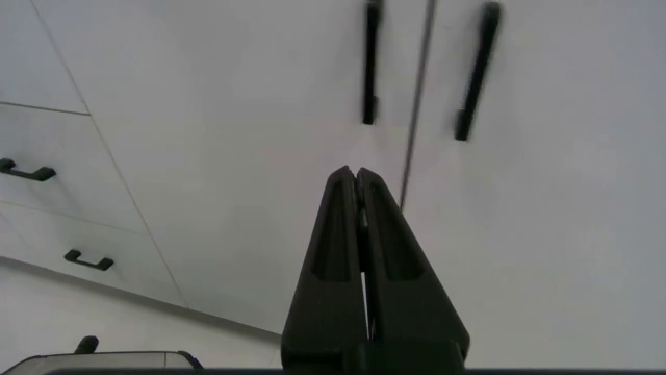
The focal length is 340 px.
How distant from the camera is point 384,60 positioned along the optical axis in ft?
0.810

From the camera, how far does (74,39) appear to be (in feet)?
1.086

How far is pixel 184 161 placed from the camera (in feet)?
1.319

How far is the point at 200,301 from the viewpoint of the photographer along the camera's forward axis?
0.637 meters

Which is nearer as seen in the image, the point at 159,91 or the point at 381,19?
the point at 381,19

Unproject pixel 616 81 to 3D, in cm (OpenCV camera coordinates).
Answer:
(18.2, -6.8, 20.8)

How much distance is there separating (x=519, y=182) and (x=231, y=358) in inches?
26.37

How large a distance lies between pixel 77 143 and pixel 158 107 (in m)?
0.174

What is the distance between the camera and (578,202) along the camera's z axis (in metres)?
0.268

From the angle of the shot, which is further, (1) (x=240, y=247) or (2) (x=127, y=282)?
(2) (x=127, y=282)

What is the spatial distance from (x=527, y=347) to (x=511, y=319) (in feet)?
0.201

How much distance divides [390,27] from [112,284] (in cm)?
77.1

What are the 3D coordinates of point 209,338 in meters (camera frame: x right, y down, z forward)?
(-0.267, 0.328, 0.731)

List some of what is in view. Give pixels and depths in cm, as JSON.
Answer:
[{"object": "cabinet door", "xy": [239, 125], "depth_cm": 34.5}]

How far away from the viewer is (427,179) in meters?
0.298

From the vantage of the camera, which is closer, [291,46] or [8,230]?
[291,46]

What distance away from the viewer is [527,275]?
13.13 inches

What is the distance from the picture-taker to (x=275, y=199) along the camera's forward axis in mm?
399
